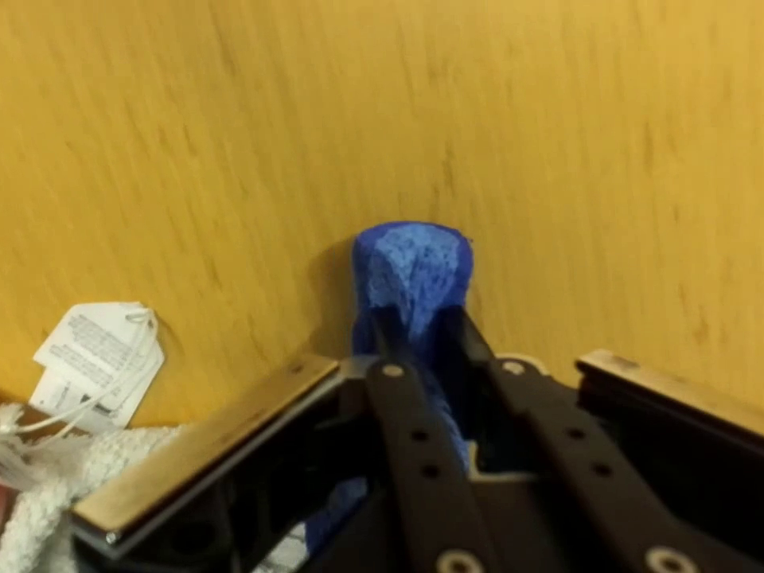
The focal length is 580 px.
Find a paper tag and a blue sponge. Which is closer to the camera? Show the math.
Paper tag: pixel (97, 351), depth ≈ 19.3 cm
Blue sponge: pixel (412, 259), depth ≈ 16.1 cm
Compare the depths: 16.1 < 19.3
Answer: blue sponge
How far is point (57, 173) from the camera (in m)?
0.175
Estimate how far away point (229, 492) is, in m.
0.092
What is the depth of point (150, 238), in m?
0.183
